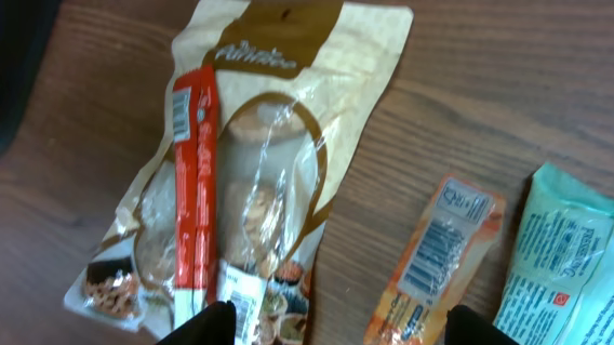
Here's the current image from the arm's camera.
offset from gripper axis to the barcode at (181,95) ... Left by 9.7 centimetres, up by 3.8 centimetres
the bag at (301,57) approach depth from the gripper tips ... 13.8 centimetres
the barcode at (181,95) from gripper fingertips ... 17.5 centimetres
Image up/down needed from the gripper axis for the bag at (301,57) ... Up
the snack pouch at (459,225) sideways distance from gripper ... Right by 5.8 centimetres
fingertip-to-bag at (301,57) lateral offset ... Left by 2.4 centimetres
